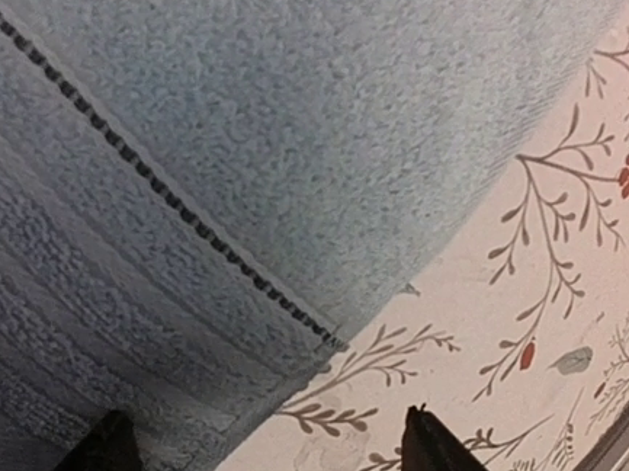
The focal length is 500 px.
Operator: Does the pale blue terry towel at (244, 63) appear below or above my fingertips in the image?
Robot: Above.
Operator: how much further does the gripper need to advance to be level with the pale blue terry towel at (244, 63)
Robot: Approx. 2.6 cm.
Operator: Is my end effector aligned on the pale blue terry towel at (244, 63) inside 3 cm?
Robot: Nope.
